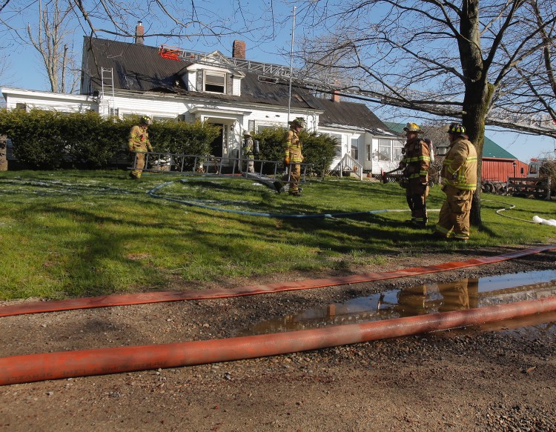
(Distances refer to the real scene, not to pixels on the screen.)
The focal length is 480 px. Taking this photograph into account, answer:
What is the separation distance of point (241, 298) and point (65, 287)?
1715 mm

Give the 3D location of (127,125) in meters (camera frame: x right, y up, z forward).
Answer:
(-5.78, 3.47, 18.38)

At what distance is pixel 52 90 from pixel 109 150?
17.9 meters

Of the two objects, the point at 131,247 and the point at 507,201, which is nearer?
the point at 131,247

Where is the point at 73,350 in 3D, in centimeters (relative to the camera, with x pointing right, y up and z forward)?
(-138, -91, 323)

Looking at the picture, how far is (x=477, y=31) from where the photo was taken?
8.96 m

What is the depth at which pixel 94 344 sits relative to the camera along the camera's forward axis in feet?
11.5

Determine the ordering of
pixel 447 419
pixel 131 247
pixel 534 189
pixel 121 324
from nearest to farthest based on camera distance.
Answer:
pixel 447 419
pixel 121 324
pixel 131 247
pixel 534 189

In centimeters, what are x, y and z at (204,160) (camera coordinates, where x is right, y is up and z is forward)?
(-318, 240, 2070)

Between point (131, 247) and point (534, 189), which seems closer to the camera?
point (131, 247)

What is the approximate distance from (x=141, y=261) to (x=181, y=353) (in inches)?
108

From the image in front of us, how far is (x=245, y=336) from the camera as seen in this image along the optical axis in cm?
362

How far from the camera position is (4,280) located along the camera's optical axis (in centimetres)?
467

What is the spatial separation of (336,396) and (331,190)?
12493 millimetres

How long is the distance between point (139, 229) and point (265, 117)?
20.0 metres

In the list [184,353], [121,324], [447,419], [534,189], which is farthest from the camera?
[534,189]

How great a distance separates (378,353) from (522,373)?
97 cm

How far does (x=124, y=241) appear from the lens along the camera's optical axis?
6.24m

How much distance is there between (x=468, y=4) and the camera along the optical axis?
8.80 metres

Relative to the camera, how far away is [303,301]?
474 cm

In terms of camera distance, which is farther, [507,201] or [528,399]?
[507,201]

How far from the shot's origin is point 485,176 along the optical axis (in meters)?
44.6

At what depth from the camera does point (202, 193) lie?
36.5 ft
